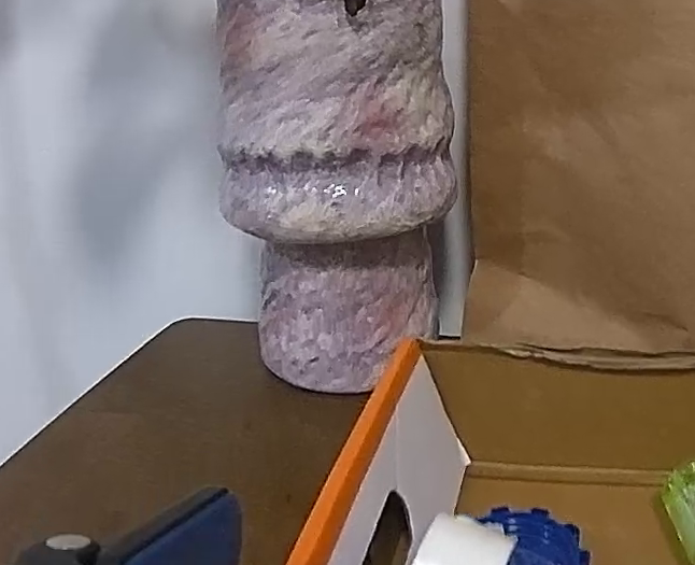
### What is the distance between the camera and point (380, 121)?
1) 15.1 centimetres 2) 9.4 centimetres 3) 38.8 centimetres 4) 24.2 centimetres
3) 38.8 centimetres

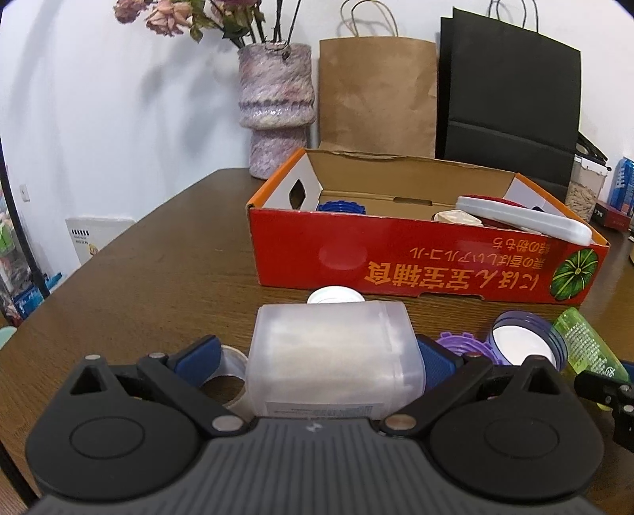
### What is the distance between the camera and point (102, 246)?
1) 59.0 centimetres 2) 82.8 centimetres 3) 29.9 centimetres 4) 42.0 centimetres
2) 82.8 centimetres

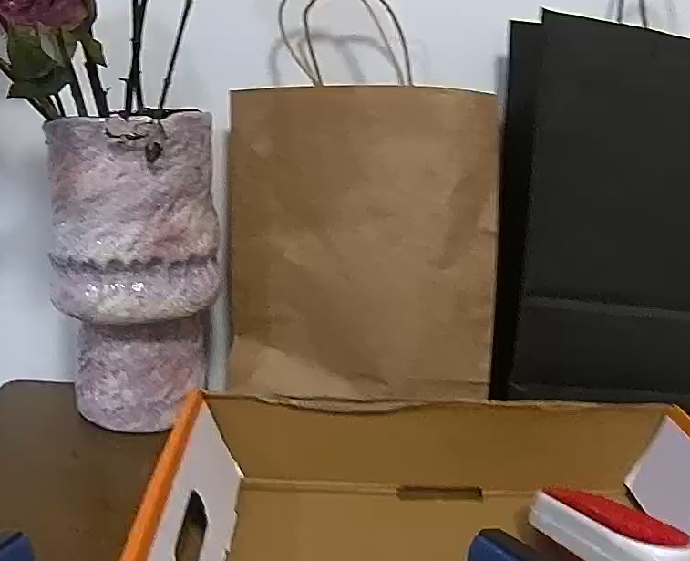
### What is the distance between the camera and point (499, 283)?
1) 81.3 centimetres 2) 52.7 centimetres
2) 52.7 centimetres

